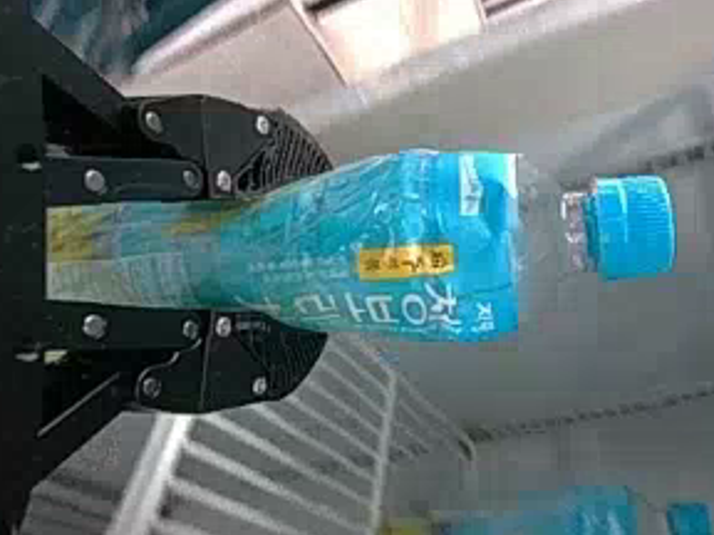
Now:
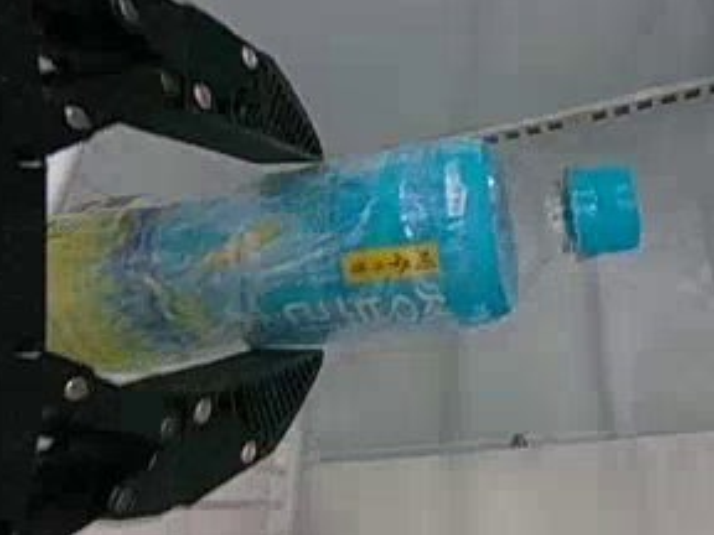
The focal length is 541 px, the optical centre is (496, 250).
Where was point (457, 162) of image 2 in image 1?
[615, 504]
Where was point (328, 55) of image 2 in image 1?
[497, 379]
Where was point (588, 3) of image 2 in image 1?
[661, 350]
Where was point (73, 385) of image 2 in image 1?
on the gripper
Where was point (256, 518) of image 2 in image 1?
out of view
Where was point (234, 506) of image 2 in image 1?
out of view
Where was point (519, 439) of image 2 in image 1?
out of view
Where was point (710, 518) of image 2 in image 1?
out of view
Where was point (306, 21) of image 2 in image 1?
[488, 365]
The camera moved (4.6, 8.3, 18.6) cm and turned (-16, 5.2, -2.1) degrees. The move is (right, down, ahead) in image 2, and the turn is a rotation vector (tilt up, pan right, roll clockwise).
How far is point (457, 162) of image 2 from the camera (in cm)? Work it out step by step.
In image 1: (615, 504)
Lens distortion: small
Without the rotation = (615, 504) rotated by (16, -5.2, 2.1) degrees = (551, 338)
Disparity in y = 338 - 162 = 176 px
Pixels from centre = 338 - 250 = 88 px
Depth = (focal length * move down - pixels from centre * move ahead) / disparity = (541 * 8.3 - 88 * 18.6) / 176 = (4490.3 - 1636.8) / 176 = 2853.5 / 176 = 16.2 cm
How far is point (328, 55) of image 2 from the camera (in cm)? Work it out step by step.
In image 1: (497, 379)
Lens distortion: small
Without the rotation = (497, 379) rotated by (16, -5.2, 2.1) degrees = (446, 225)
Disparity in y = 225 - 55 = 170 px
Pixels from centre = 225 - 250 = -25 px
Depth = (focal length * move down - pixels from centre * move ahead) / disparity = (541 * 8.3 - (-25) * 18.6) / 170 = (4490.3 - (-465)) / 170 = 4955.3 / 170 = 29.1 cm
